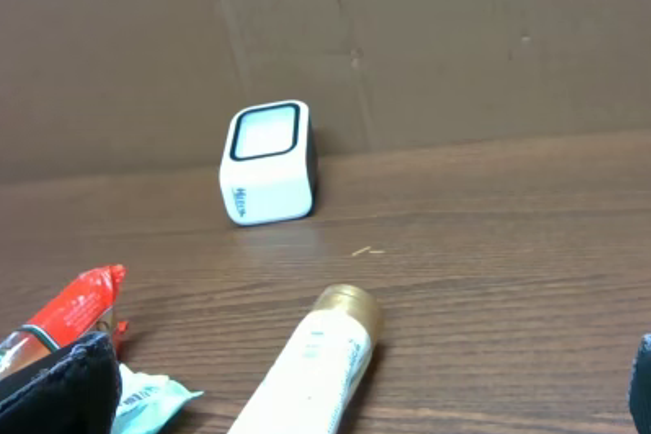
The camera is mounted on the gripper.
If a gradient fades the image to black at its bottom edge, which of the white barcode scanner or the tube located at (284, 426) would be dimmed more? -> the tube
If y counts upward from the bottom of the image, does min(y of the gold cap located at (346, 299), y of the tube) equal the y of the gold cap located at (346, 299)? -> no
Suppose a leash fixed at the camera lets a toy go as far as the white barcode scanner at most. Could the toy get to the gold cap located at (346, 299)? -> yes
